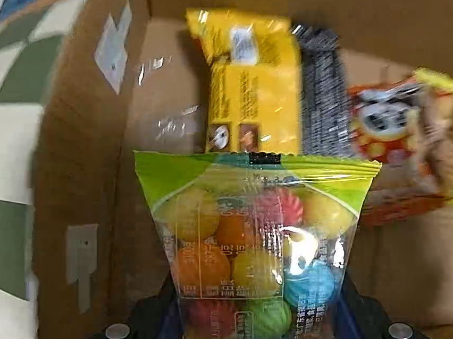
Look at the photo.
In the real world, how wide is the yolk-coloured snack @ 190,215? Roughly is fine.
=> 16 millimeters.
Ranking the yolk-coloured snack @ 190,215 and the cardboard box @ 429,267 by distance from the camera, which comes out farther?
=> The cardboard box.
